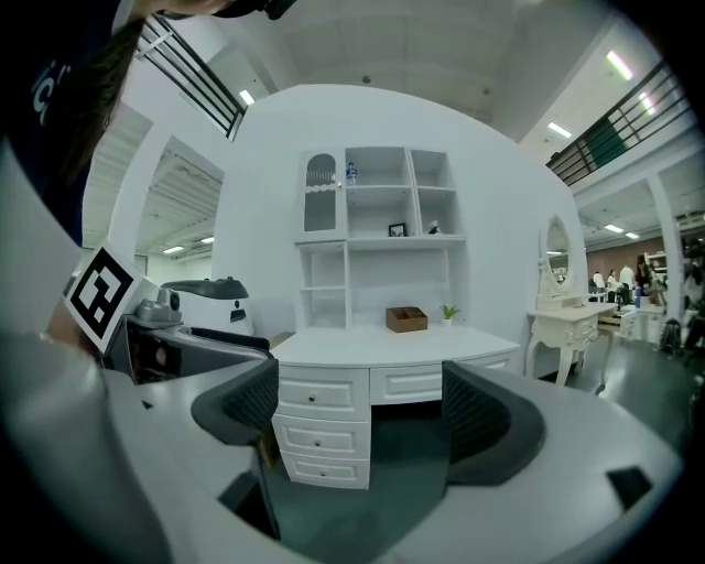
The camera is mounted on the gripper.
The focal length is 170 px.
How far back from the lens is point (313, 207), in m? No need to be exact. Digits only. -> 0.88
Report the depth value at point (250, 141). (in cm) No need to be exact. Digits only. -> 136
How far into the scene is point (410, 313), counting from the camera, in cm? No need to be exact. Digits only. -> 94
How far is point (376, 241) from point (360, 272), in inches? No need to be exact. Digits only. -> 11
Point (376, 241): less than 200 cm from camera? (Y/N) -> Y
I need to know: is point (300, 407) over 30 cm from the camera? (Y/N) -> Y
